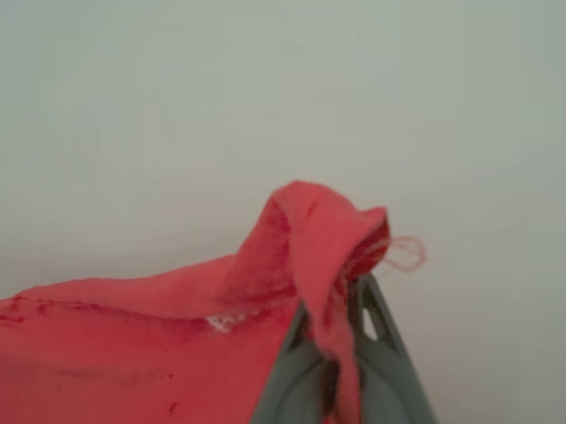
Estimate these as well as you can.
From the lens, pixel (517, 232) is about 22.7 centimetres away.
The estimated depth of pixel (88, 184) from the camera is 29.9 centimetres.
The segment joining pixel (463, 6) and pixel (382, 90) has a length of 4.7 centimetres.
